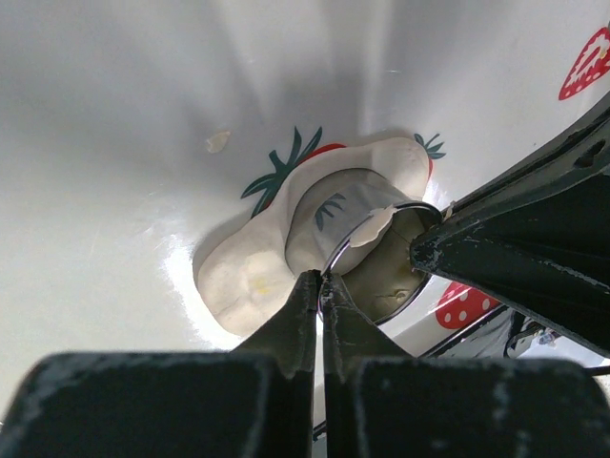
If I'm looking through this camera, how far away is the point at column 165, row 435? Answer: about 1.2in
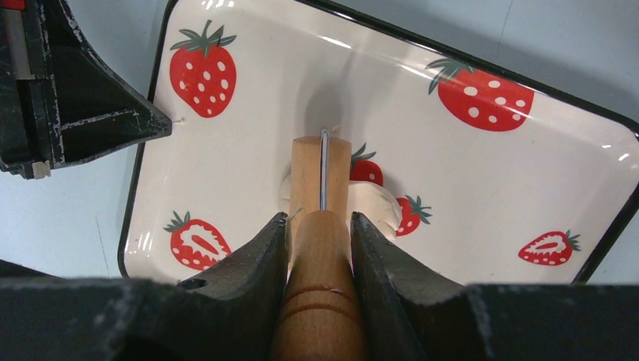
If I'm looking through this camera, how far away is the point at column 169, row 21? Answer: about 8.8in
